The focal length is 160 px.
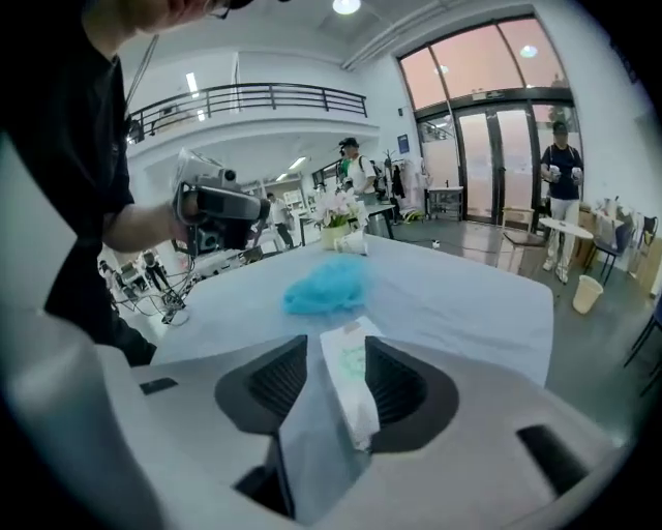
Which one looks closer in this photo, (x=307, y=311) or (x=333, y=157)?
(x=307, y=311)

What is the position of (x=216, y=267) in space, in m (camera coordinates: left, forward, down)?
(2.289, 2.696, 0.161)

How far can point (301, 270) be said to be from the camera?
1.378 ft

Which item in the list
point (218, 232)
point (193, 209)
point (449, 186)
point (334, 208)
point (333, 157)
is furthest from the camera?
point (333, 157)

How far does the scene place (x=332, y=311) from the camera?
25.4cm

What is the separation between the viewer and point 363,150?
4.15m

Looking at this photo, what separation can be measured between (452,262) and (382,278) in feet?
0.59

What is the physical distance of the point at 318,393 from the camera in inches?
5.26

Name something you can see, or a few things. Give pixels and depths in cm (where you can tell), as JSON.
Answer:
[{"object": "cream bin", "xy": [587, 293]}, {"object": "blue cover", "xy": [326, 285], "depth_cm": 25.5}, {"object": "packet", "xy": [350, 374]}]

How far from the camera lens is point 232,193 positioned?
0.16 metres

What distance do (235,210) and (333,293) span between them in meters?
0.18

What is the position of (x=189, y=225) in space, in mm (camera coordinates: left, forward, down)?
(204, 176, -49)

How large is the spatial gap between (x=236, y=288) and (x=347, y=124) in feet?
13.98

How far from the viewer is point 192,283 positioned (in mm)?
2180

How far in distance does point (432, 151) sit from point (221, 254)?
5334mm

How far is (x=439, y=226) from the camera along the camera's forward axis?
2.84m

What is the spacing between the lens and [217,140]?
194.5cm

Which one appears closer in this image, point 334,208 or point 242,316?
point 242,316
